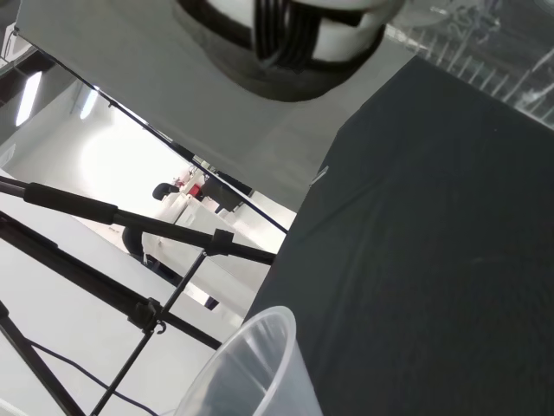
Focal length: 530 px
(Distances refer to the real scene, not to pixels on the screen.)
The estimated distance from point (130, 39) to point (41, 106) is 4.28 m.
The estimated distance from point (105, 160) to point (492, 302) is 5.66 m.
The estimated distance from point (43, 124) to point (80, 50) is 3.94 m.
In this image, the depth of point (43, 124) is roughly 5.53 m.
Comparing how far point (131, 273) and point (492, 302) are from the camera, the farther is point (131, 273).
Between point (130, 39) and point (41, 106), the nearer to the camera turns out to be point (130, 39).
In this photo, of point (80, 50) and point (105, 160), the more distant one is point (105, 160).
